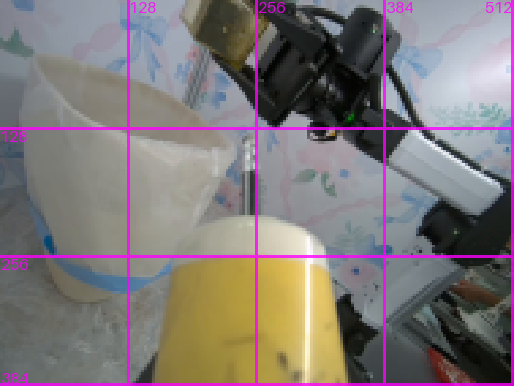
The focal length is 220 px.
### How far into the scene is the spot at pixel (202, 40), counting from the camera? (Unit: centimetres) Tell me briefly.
Maybe 18.0 centimeters.

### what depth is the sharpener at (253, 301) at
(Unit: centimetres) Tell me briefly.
Approximately 4.6 centimeters.

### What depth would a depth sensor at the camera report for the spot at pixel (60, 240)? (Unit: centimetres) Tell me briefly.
The spot at pixel (60, 240) sits about 28.1 centimeters away.

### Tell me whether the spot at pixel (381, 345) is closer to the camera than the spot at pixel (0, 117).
no

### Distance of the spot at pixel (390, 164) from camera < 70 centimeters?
yes

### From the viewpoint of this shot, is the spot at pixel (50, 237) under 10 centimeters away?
no

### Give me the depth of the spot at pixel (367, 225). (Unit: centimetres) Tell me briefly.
It's about 71.4 centimeters away.

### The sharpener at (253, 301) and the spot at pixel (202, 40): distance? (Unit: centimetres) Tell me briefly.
About 20.0 centimeters, straight-line.

